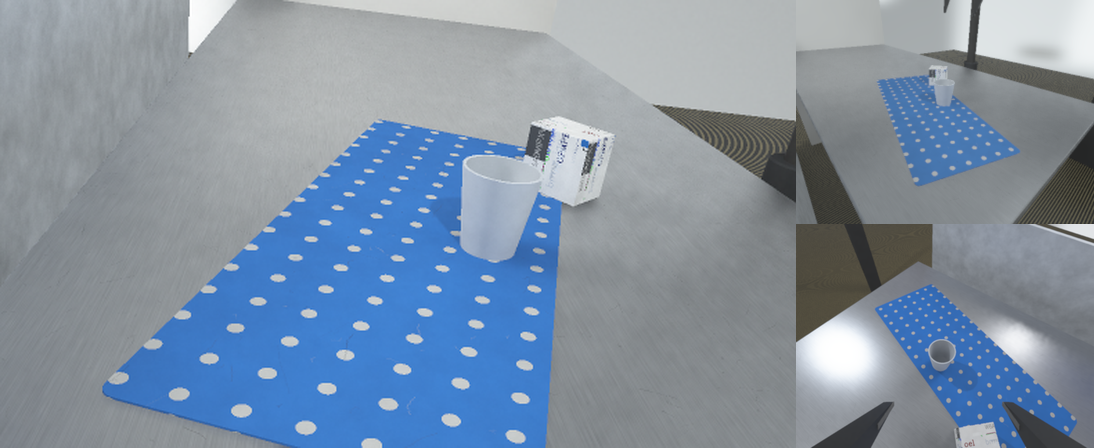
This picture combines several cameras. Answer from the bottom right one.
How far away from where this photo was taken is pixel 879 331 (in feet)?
1.667

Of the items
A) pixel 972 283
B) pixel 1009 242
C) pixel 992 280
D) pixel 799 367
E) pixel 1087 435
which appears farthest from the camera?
pixel 972 283

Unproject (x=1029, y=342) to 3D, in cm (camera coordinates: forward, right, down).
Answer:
(53.6, 29.6, 2.2)

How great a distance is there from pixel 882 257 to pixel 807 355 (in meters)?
2.174

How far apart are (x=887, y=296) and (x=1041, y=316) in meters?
0.698

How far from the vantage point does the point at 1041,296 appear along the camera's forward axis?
66.5 centimetres

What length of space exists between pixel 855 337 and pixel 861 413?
23.4 centimetres

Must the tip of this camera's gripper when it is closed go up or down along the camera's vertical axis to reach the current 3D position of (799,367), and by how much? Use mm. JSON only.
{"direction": "down", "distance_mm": 27}

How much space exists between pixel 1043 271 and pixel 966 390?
546mm

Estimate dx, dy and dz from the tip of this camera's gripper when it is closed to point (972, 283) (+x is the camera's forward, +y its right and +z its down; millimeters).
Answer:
(684, 144, -342)

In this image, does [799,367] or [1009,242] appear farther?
[1009,242]

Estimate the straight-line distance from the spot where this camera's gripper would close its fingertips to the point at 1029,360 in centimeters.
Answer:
44.8

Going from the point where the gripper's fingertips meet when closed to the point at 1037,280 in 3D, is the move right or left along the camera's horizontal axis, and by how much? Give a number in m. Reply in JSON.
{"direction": "right", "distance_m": 0.381}

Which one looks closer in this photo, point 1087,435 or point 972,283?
point 1087,435

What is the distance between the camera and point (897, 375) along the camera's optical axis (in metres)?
0.434

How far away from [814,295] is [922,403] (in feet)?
6.580

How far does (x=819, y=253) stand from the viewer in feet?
6.994

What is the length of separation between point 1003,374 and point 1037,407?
0.120 meters

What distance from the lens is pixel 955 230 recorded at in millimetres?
679

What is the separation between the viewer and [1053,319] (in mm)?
705

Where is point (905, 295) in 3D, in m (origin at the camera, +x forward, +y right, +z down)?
(0.612, -0.158, -0.163)

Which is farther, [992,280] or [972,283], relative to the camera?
[972,283]

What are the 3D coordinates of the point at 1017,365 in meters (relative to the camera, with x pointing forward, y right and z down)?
(0.481, 0.229, 0.092)

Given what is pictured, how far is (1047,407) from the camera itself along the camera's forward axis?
1.371ft

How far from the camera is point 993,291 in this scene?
2.567 feet

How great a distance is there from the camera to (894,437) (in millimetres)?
353

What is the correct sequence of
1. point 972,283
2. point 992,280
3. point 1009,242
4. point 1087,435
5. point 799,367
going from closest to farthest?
point 1087,435
point 799,367
point 1009,242
point 992,280
point 972,283
